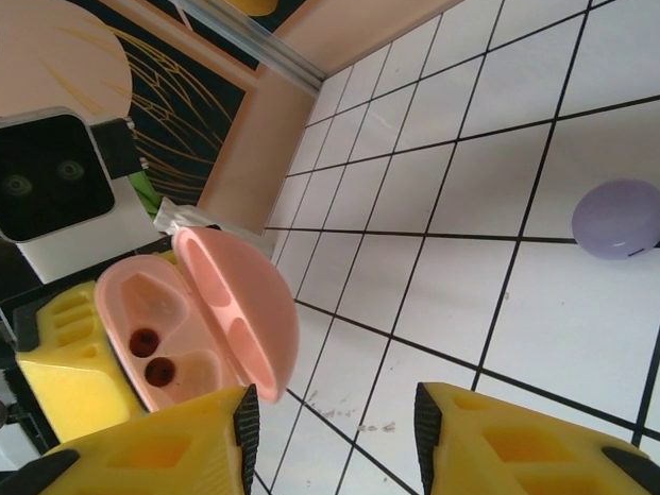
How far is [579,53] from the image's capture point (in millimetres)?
330

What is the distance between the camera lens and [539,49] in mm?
368

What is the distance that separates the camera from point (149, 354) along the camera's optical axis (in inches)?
4.38

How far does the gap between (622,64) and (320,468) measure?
0.411m

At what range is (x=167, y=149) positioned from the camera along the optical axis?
734mm

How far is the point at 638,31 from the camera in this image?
0.297m

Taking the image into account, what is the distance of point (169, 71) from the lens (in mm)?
728

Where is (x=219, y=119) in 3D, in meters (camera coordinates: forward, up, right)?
(0.777, 0.237, -0.205)

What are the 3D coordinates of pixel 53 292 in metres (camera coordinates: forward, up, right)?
(0.153, -0.017, -0.102)

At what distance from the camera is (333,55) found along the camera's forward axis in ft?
2.536

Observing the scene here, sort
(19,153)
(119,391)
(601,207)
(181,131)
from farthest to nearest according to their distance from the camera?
(181,131)
(601,207)
(19,153)
(119,391)

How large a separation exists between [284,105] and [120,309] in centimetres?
77.5

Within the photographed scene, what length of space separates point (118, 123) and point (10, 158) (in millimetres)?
41

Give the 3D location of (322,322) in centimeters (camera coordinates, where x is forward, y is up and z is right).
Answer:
(48.2, -8.6, -0.9)

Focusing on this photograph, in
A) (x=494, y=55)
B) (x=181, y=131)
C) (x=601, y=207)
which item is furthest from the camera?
(x=181, y=131)

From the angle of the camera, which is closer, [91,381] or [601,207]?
[91,381]

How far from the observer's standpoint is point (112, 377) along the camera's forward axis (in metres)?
0.106

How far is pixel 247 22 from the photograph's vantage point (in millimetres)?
762

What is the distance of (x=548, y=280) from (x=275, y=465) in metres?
0.342

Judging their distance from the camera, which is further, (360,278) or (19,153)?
(360,278)

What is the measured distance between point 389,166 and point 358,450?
0.306m

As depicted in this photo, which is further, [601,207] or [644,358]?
[601,207]

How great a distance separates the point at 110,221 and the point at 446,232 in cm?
28.2
